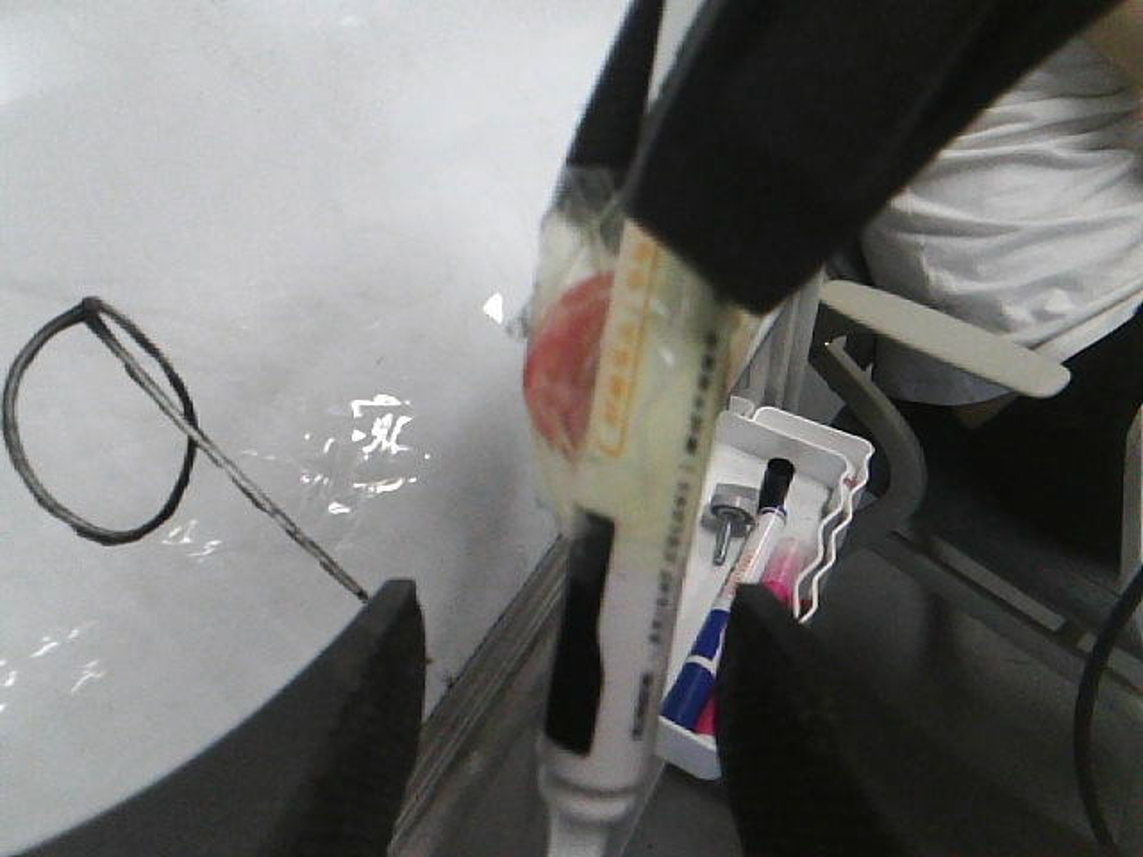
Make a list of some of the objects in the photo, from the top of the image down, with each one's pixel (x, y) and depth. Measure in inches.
1. white plastic tray: [831, 465]; 20.7 in
2. gray metal screw: [733, 506]; 19.0 in
3. gray chair: [929, 516]; 36.4 in
4. blue marker: [692, 690]; 15.8 in

